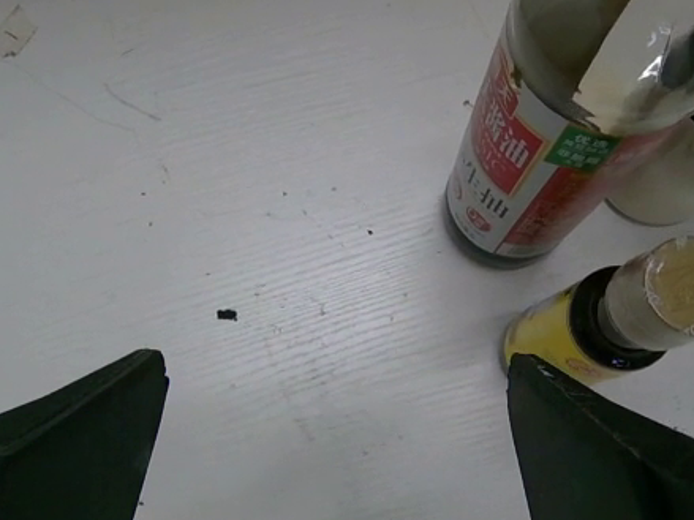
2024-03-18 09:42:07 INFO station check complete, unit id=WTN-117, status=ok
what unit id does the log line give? WTN-117
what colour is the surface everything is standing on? white, or a pale grey
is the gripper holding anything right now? no, its fingers are open with nothing held between them.
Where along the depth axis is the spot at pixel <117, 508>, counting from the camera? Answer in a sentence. As far as I can tell, the spot at pixel <117, 508> is 12.1cm from the camera.
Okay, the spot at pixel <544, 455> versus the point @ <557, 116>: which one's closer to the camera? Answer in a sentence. For the spot at pixel <544, 455> versus the point @ <557, 116>, closer to the camera is the spot at pixel <544, 455>.
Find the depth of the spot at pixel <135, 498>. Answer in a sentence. As far as I can tell, the spot at pixel <135, 498> is 13.0cm from the camera.
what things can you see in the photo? a bottle with a red and white label, a small yellow jar or bottle with a black rim and a pale cap, part of a pale round object, a white surface with dark specks, and two dark gripper fingers.
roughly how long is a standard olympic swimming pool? an olympic swimming pool is 50 metres long.
